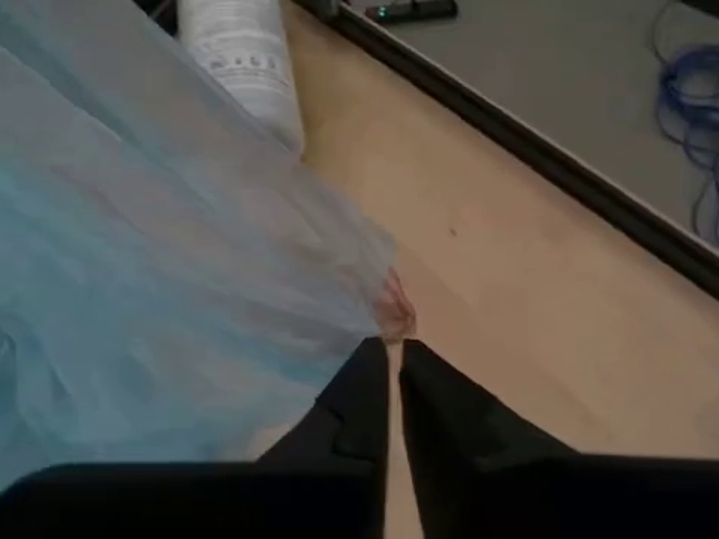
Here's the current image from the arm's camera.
[request] Distance from camera to the surface at (x=478, y=172) minus distance to the surface at (x=375, y=354): what is it?
[reply] 35.6 cm.
[request] How far does the surface at (x=649, y=358) lie from the point of view of this shot?
[reply] 37.5 cm.
[request] The surface at (x=529, y=66) vs the surface at (x=547, y=369): how much deeper into the scene is the first?
[reply] 92.7 cm.
[request] From this vantage point, how far off is the surface at (x=632, y=343)?
[reply] 38.1 cm.
[request] Straight-line distance, the surface at (x=632, y=343) to the surface at (x=529, y=66)?
[reply] 113.8 cm.
[request] From where this photo was taken, how far away is the surface at (x=541, y=340)?
[reply] 39.6 cm.
